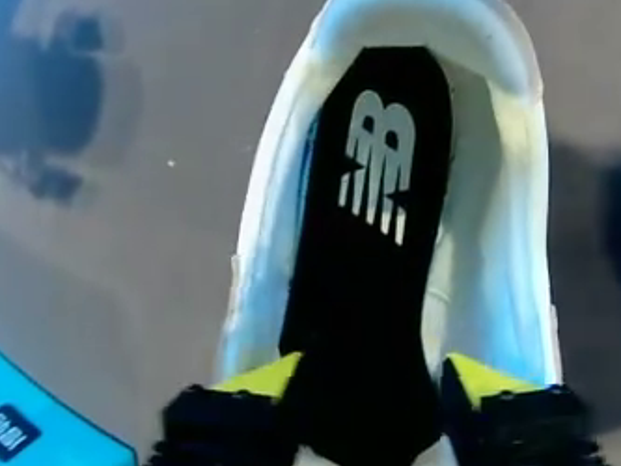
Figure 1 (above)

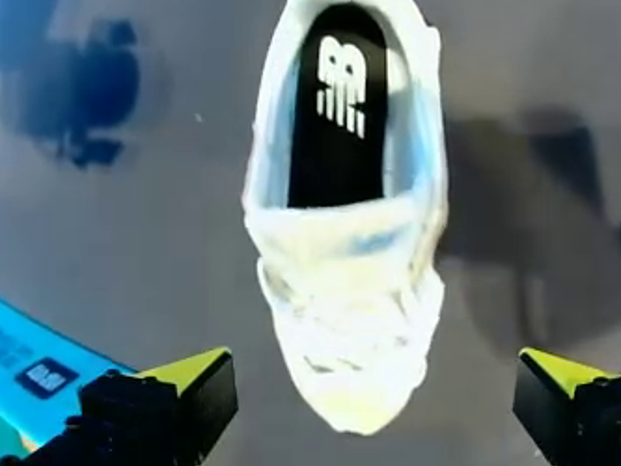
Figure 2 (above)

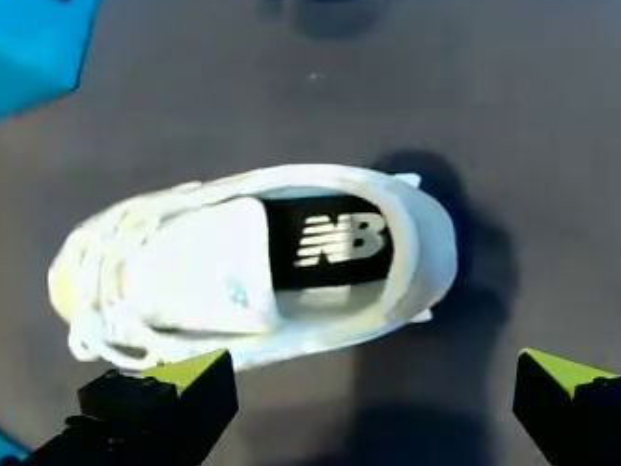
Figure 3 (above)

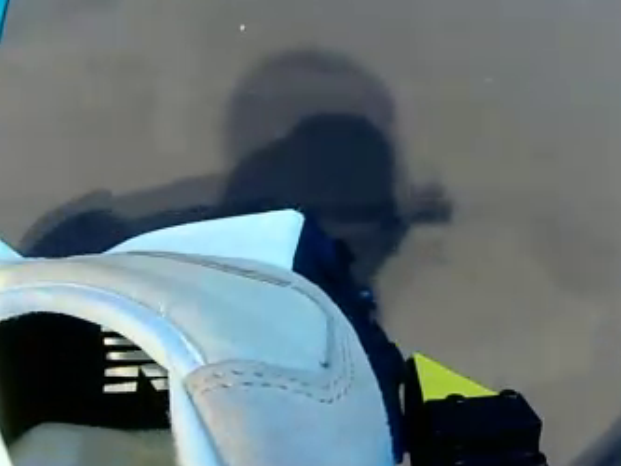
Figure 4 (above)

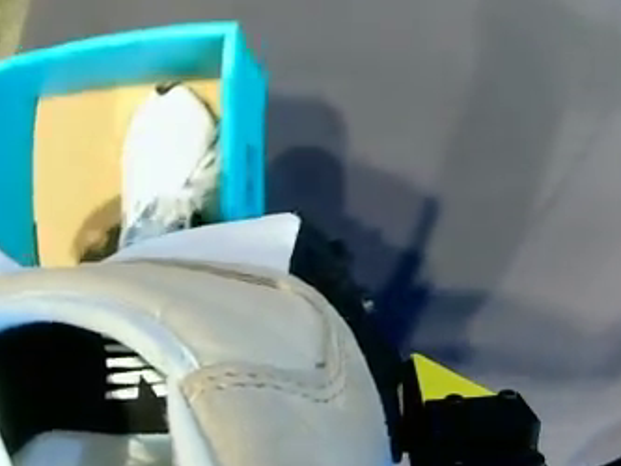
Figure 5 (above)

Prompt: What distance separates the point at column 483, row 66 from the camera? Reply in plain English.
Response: The photo places the point at column 483, row 66 at a depth of 365 mm.

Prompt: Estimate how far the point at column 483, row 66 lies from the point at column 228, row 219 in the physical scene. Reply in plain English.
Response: The 3D distance between the point at column 228, row 219 and the point at column 483, row 66 comes to 312 mm.

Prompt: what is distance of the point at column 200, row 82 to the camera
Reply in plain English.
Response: From the lens, the point at column 200, row 82 is about 357 mm away.

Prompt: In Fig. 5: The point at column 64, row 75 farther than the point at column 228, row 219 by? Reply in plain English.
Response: The difference in camera distance, the point at column 64, row 75 minus the point at column 228, row 219, is 41 mm.

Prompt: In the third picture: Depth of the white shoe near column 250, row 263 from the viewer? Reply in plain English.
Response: The white shoe near column 250, row 263 has a depth from the camera of 182 mm.

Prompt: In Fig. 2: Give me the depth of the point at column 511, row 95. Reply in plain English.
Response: The distance from the camera to the point at column 511, row 95 is 229 mm.

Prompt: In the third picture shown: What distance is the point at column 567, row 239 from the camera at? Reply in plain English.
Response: The photo places the point at column 567, row 239 at a depth of 225 mm.

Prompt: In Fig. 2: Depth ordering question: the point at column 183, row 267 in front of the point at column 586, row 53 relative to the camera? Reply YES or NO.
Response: NO

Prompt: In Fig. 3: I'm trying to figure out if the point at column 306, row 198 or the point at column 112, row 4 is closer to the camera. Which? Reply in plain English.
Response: Of the point at column 306, row 198 and the point at column 112, row 4, the lower depth value goes to the point at column 306, row 198.

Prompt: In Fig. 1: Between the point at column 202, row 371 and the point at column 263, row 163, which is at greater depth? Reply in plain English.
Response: Seen from the camera, of the point at column 202, row 371 and the point at column 263, row 163 the further one is the point at column 202, row 371.

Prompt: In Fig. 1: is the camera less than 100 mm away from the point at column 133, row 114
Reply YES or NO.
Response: NO

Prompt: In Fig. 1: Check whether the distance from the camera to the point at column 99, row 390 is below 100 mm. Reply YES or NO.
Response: NO

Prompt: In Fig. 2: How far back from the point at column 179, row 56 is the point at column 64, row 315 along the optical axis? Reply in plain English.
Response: Along the optical axis, the point at column 64, row 315 is offset behind the point at column 179, row 56 by 88 mm.

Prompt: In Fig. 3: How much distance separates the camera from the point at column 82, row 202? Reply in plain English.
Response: The depth of the point at column 82, row 202 is 313 mm.

